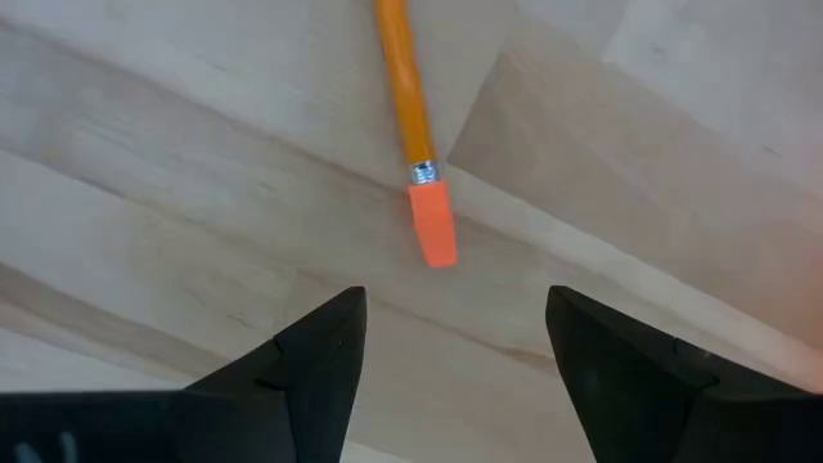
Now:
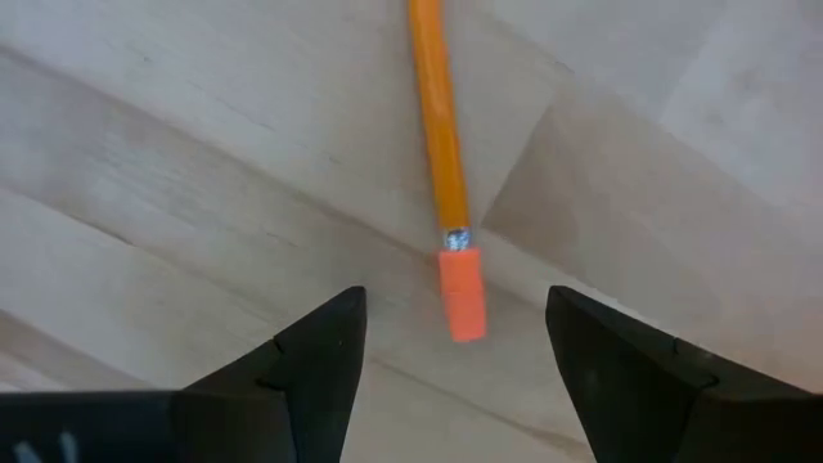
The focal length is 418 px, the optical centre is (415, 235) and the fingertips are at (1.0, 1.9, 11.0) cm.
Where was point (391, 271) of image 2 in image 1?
[365, 206]
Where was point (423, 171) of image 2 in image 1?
[388, 110]
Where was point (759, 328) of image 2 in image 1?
[711, 249]
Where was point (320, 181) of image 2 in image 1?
[291, 127]
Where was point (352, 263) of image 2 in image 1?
[329, 202]
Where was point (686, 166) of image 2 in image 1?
[634, 98]
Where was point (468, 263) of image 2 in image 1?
[436, 195]
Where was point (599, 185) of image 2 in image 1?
[555, 119]
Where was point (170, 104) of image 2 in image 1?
[147, 61]
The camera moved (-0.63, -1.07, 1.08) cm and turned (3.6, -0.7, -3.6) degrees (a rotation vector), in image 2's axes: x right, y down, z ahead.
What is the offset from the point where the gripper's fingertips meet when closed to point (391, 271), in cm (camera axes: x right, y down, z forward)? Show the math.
Same point in image 1: (365, 206)
Lens distortion: small
Corrected for the turn = (365, 206) rotated by (-3.6, 0.7, 3.6) degrees = (371, 229)
Parallax in y = 229 − 271 = -42 px
Pixels from centre = 229 − 235 = -6 px
Depth = (focal length × move down − pixels from centre × move ahead) ÷ parallax = (418 × (-1.07) − (-6) × 1.08) ÷ (-42) = (-447.26 − (-6.48)) ÷ (-42) = -440.78 ÷ (-42) = 10.5 cm
Right of the camera = (x − centre x) × depth ÷ focal length = (391 − 415) × 10.5 ÷ 418 = -0.6 cm
Down from the camera = (y − centre y) × depth ÷ focal length = (271 − 235) × 10.5 ÷ 418 = 0.9 cm
From the fingertips = (right, down, depth) − fingertips = (-0.6, 0.9, 10.5) − (1.0, 1.9, 11.0) = (-1.6, -1.0, -0.5) cm
If I closed now, would that point be between the fingertips? maybe
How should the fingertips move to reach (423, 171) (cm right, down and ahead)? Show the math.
Same point in image 1: (388, 110)
Lens distortion: small
Corrected for the turn = (388, 110) rotated by (-3.6, 0.7, 3.6) degrees = (400, 137)
Parallax in y = 137 − 171 = -34 px
Pixels from centre = 137 − 235 = -98 px
Depth = (focal length × move down − pixels from centre × move ahead) ÷ parallax = (418 × (-1.07) − (-98) × 1.08) ÷ (-34) = (-447.26 − (-105.84)) ÷ (-34) = -341.42 ÷ (-34) = 10.0 cm
Right of the camera = (x − centre x) × depth ÷ focal length = (423 − 415) × 10.0 ÷ 418 = 0.2 cm
Down from the camera = (y − centre y) × depth ÷ focal length = (171 − 235) × 10.0 ÷ 418 = -1.5 cm
From the fingertips = (right, down, depth) − fingertips = (0.2, -1.5, 10.0) − (1.0, 1.9, 11.0) = (-0.8, -3.4, -1.0) cm
If I closed now, would that point be between the fingertips? no
